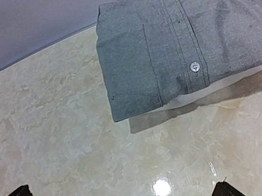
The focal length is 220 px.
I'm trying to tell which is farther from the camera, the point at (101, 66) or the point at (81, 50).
The point at (81, 50)
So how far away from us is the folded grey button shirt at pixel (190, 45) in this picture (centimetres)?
26.5 centimeters
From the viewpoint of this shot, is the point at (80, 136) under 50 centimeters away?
Yes
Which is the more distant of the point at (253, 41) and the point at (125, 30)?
The point at (125, 30)
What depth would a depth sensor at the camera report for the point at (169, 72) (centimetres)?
26.7 centimeters
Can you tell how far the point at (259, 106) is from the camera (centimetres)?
26.8 centimeters
